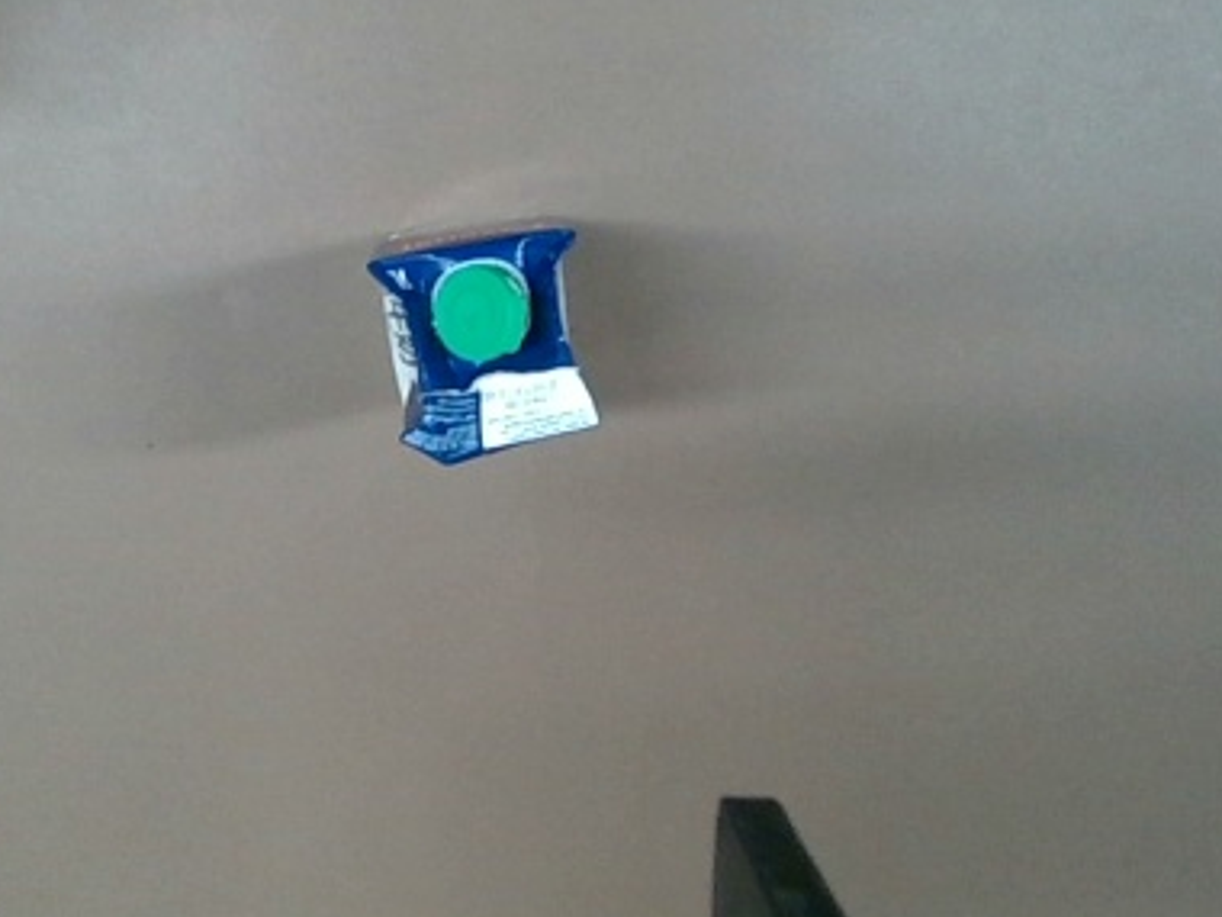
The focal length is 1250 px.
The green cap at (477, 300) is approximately 3.1 centimetres in width.
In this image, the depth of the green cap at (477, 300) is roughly 40.3 centimetres.
